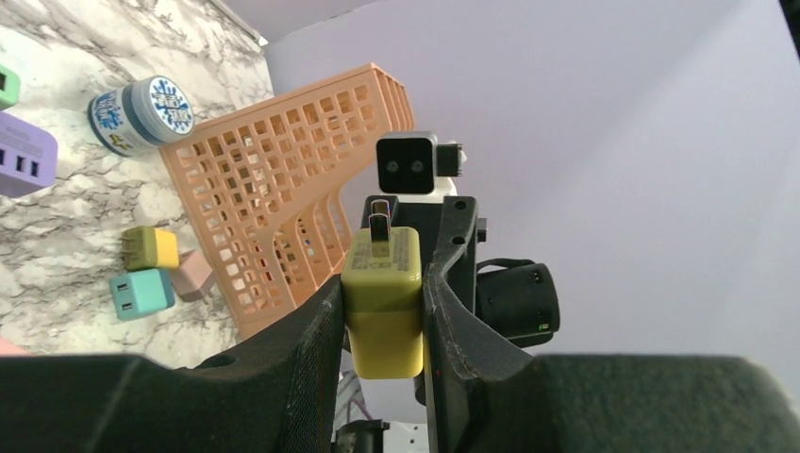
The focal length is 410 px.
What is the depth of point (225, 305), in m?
0.525
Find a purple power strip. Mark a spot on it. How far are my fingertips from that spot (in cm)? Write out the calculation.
Where the fingertips would meet: pixel (383, 282), depth ≈ 14.9 cm
Purple power strip: pixel (28, 145), depth ≈ 30.3 cm
Ahead = object depth − fingertip depth = 30.3 − 14.9 = 15.4 cm
Right of the fingertips ≈ -27.4 cm
Down from the fingertips ≈ -8.3 cm
Distance = √(ahead² + right² + down²) = √(15.4² + (-27.4)² + (-8.3)²) = 32.5 cm
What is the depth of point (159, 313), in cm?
42.1
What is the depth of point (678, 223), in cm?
75.6
